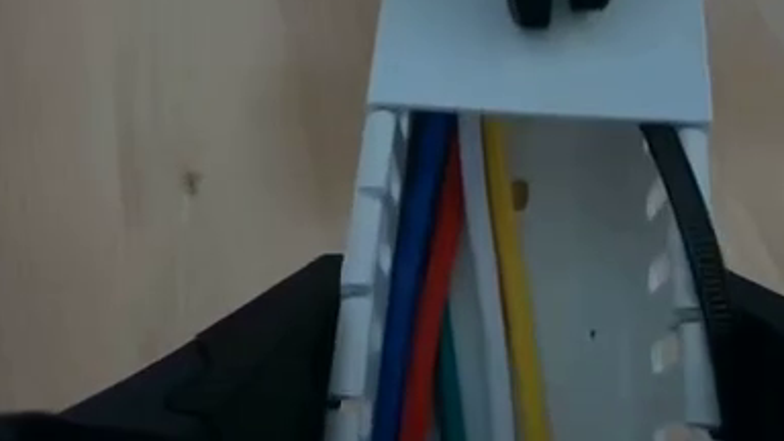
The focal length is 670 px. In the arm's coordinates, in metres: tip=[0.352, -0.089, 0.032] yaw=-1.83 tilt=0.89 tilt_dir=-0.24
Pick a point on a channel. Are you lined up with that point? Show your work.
Channel: pixel (599, 386)
Where the gripper would land if lowered vertically: (505, 321)
Offset right in the image ≈ 0.017 m
Offset up in the image ≈ -0.011 m
Image right, in the arm's axes = (cos(yaw), sin(yaw)) = (cos(-1.83), sin(-1.83)) = (-0.256, -0.967)
Image up, in the arm's axes = (-sin(yaw), cos(yaw)) = (0.967, -0.256)
Move = offset right × image right + offset up × image up = 0.017 × (-0.256, -0.967) + (-0.011) × (0.967, -0.256) = (-0.015, -0.014) m
Target = tip + move = (0.352, -0.089) + (-0.015, -0.014) = (0.337, -0.103) m
Distance to move = √((-0.015)² + (-0.014)²) = 0.021 m
Lined up (within 0.02 m)? 0.021 ≥ 0.02, so no
